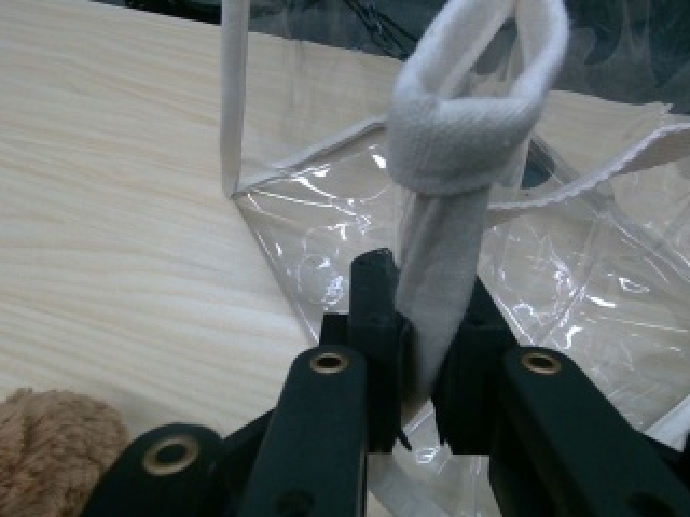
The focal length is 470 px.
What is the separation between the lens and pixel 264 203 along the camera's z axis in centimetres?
29.5

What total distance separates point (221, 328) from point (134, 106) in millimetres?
209

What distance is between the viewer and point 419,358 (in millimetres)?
82

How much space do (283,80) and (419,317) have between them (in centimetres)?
33.0

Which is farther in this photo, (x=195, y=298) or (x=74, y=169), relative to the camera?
(x=74, y=169)

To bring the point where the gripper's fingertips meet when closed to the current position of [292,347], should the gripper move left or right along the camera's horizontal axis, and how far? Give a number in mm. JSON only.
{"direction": "left", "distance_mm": 40}

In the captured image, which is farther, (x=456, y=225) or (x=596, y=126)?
(x=596, y=126)

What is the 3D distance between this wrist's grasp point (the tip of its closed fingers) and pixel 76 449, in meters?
0.144

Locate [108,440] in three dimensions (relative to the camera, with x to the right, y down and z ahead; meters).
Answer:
(-0.092, 0.072, 0.187)

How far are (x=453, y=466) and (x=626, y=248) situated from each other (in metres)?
0.157

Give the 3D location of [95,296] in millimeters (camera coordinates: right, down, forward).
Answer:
(-137, 21, 264)

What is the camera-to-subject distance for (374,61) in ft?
1.229

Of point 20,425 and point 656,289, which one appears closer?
point 20,425

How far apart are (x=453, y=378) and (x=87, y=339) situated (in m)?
0.232

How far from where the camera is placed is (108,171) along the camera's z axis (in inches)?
12.63

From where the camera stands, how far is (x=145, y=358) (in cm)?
24.2

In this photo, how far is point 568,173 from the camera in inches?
11.60

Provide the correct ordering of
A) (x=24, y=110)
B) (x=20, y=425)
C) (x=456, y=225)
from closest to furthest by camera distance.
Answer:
(x=456, y=225) < (x=20, y=425) < (x=24, y=110)

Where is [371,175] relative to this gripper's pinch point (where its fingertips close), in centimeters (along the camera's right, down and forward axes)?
(0.4, -6.0, 19.2)

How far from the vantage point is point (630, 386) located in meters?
0.216

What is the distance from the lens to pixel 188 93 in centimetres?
36.4

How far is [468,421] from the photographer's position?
0.253 ft

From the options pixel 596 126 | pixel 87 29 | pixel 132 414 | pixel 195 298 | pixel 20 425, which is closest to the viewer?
pixel 20 425

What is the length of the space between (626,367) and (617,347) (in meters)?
0.010

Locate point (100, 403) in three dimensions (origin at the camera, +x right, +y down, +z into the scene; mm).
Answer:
(-101, 60, 198)

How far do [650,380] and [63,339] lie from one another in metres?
0.296

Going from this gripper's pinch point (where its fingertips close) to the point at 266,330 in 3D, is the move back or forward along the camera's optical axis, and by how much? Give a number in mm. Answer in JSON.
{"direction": "forward", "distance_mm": 134}
